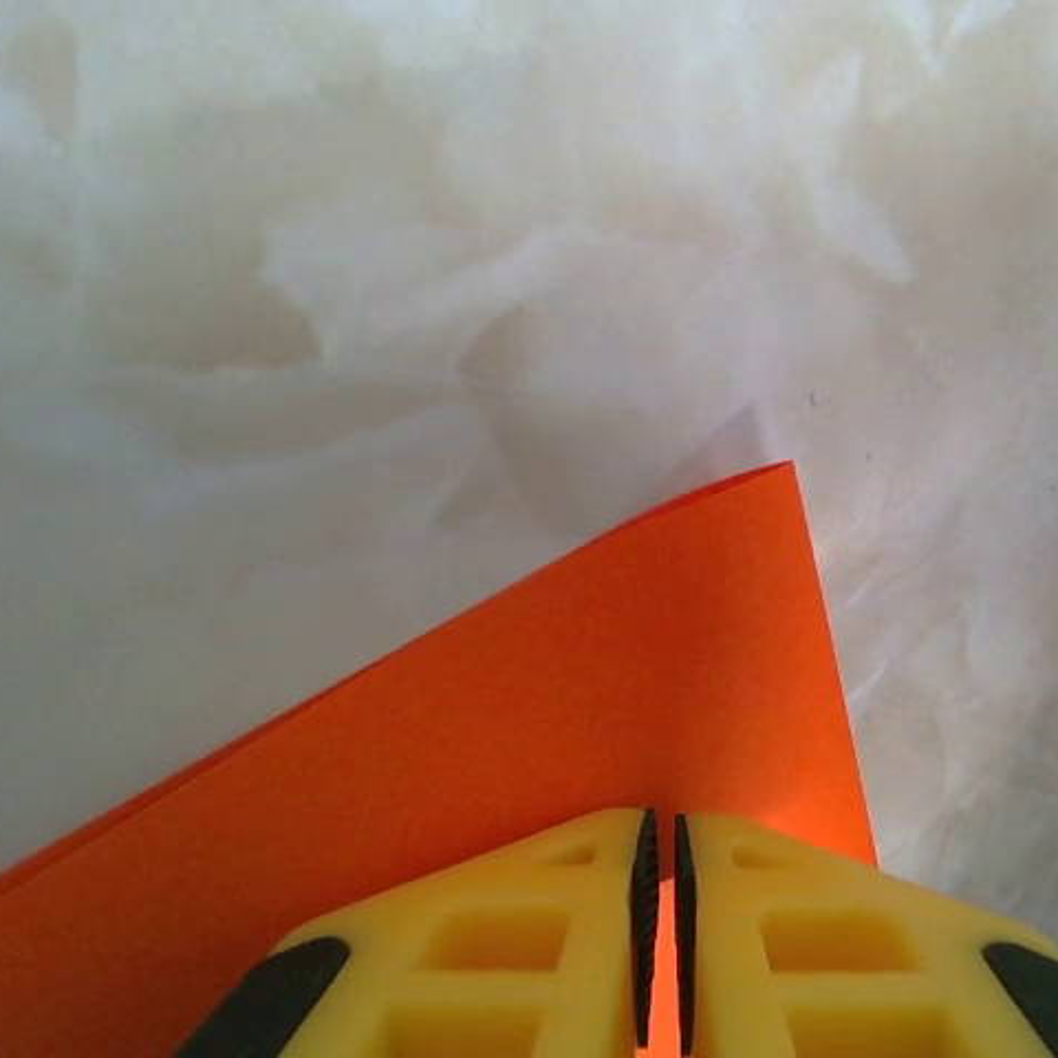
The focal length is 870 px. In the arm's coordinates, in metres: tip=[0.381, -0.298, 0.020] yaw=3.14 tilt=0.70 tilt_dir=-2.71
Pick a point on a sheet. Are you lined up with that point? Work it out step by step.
Sheet: at (519, 706)
Spot straight below the gripper: (659, 849)
Error right in the picture ≈ -0.017 m
Error up in the picture ≈ 0.020 m
Picture right, in the arm's axes = (cos(yaw), sin(yaw)) = (cos(3.14), sin(3.14)) = (-1.000, 0.002)
Picture up, in the arm's axes = (-sin(yaw), cos(yaw)) = (-0.002, -1.000)
Move = error right · picture right + error up · picture up = -0.017 · (-1.000, 0.002) + 0.020 · (-0.002, -1.000) = (0.017, -0.020) m
Goal = tip + move = (0.381, -0.298) + (0.017, -0.020) = (0.398, -0.318) m
Distance to move = √(0.017² + (-0.020)²) = 0.026 m
Lined up (within 0.02 m)? 0.026 ≥ 0.02, so no
